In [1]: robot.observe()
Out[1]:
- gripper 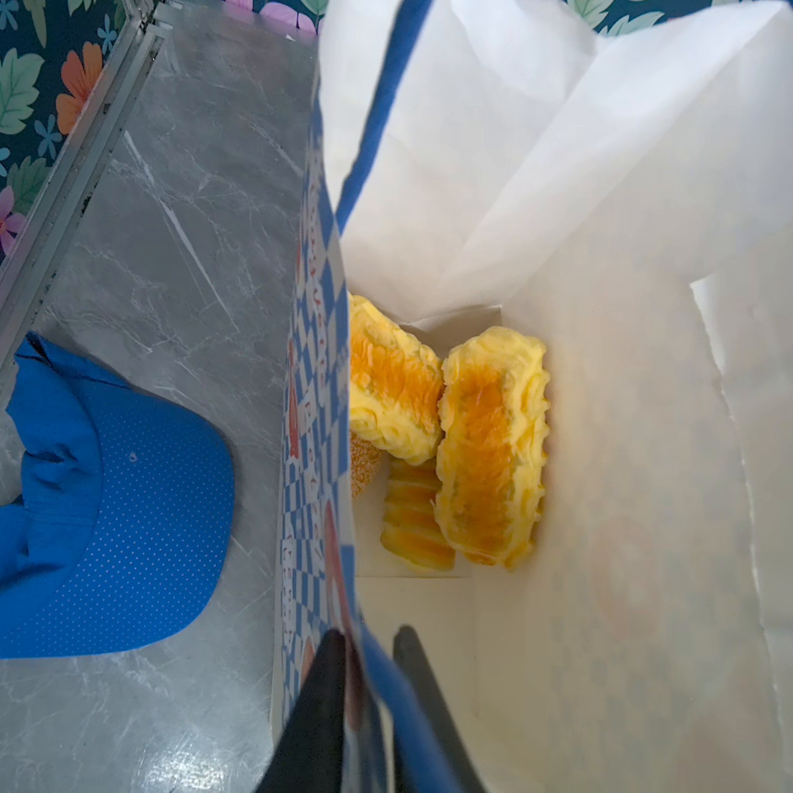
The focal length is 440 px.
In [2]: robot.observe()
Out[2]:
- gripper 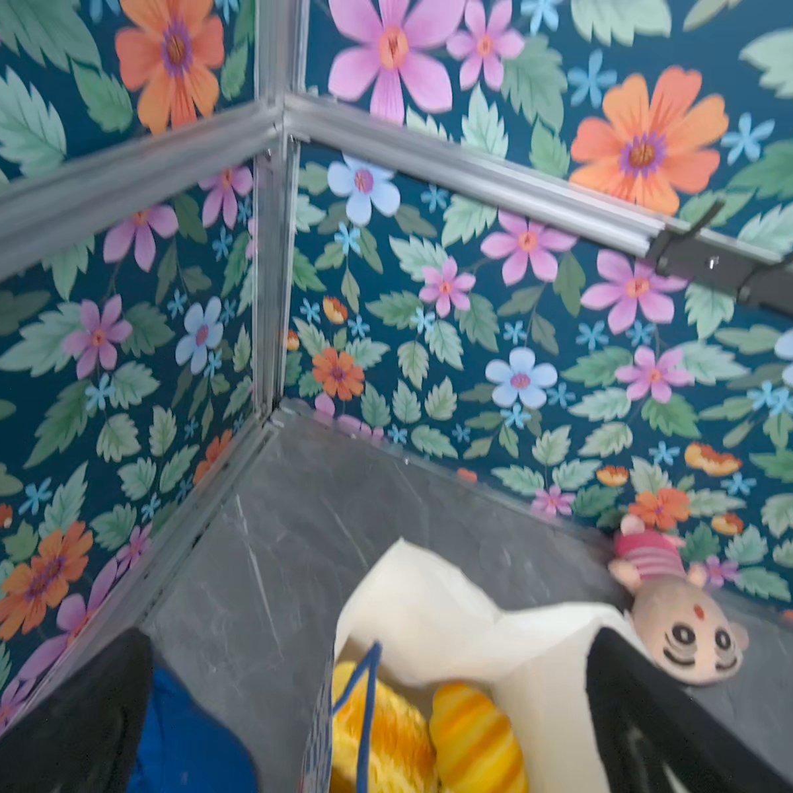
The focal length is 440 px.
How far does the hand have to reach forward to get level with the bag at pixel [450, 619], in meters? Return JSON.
{"value_m": 0.156}
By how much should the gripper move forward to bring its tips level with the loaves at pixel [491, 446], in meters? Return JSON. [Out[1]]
{"value_m": 0.153}
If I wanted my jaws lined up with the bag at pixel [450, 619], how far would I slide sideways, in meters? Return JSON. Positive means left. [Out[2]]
{"left_m": -0.056}
